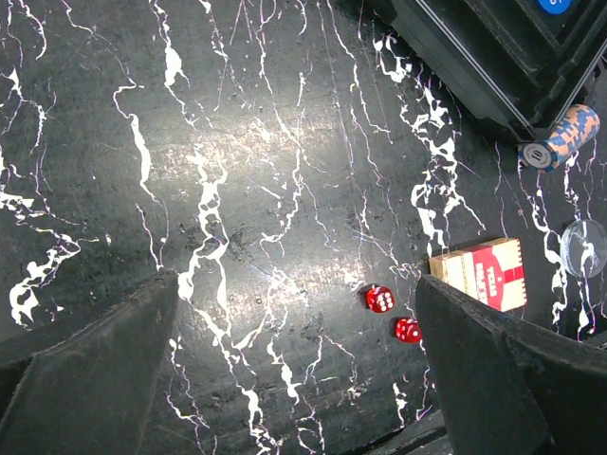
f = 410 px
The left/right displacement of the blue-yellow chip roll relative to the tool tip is 23.5cm to the right.
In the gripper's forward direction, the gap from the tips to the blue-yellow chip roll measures 22.3cm.
